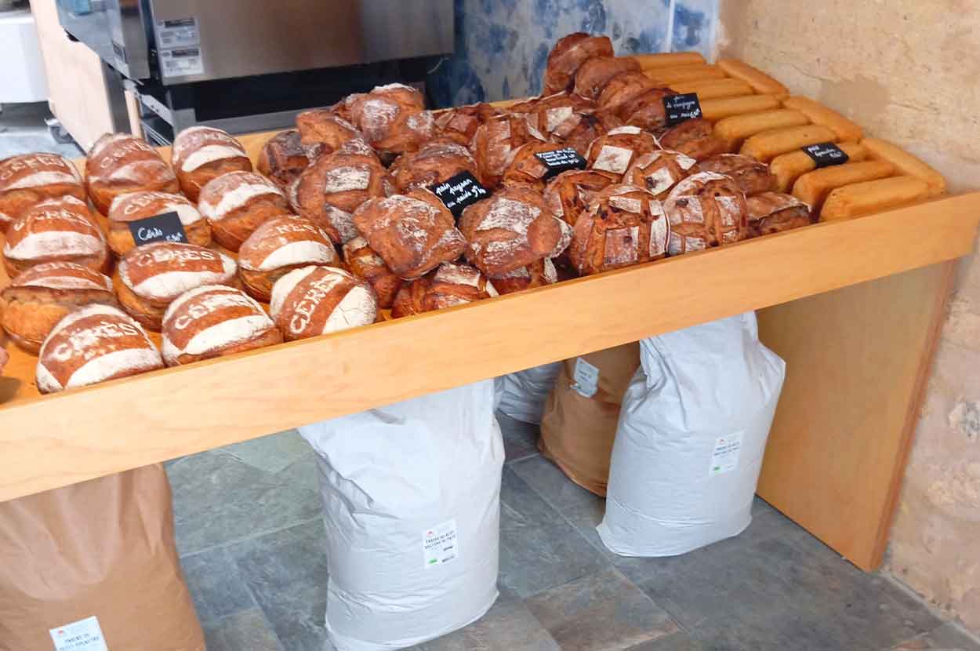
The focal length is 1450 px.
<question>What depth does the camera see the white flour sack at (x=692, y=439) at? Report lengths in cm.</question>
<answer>339.0 cm</answer>
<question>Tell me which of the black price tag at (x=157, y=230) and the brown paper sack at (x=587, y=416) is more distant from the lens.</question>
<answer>the brown paper sack</answer>
